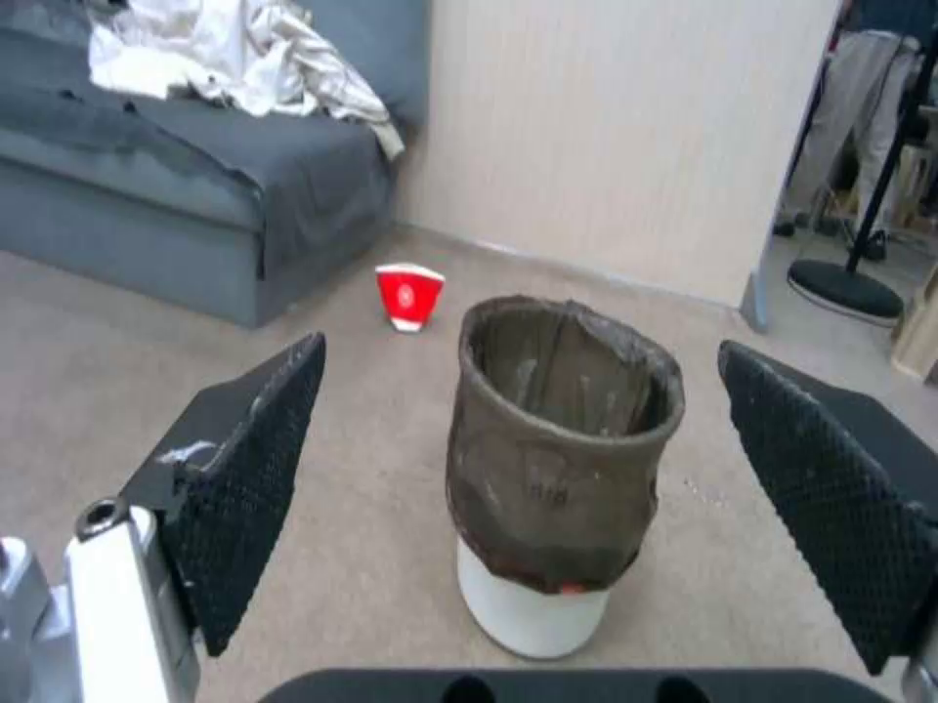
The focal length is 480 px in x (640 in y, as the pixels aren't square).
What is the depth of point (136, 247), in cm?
99.6
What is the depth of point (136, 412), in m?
0.755
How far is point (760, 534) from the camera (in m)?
0.784
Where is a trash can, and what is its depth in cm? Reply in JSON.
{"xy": [568, 411], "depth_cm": 66.7}
